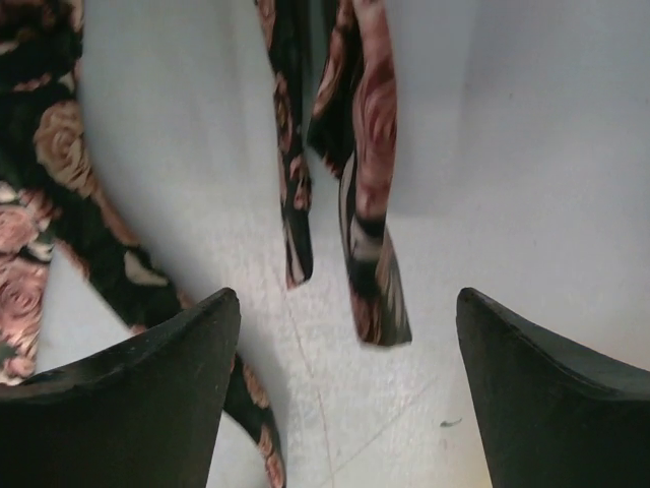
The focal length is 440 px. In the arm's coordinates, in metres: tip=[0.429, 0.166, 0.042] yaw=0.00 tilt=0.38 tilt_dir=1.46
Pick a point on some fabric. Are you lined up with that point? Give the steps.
Fabric: pixel (4, 234)
Where the gripper would land: (343, 247)
Error right in the picture ≈ -0.129 m
Error up in the picture ≈ 0.013 m
Picture right, in the arm's axes = (cos(yaw), sin(yaw)) = (cos(0.00), sin(0.00)) = (1.000, 0.000)
Picture up, in the arm's axes = (-sin(yaw), cos(yaw)) = (0.000, 1.000)
Move = error right × picture right + error up × picture up = -0.129 × (1.000, 0.000) + 0.013 × (0.000, 1.000) = (-0.129, 0.013) m
Goal = tip + move = (0.429, 0.166) + (-0.129, 0.013) = (0.300, 0.179) m
Length of the move = √((-0.129)² + 0.013²) = 0.130 m
Lined up (within 0.02 m)? 0.130 ≥ 0.02, so no
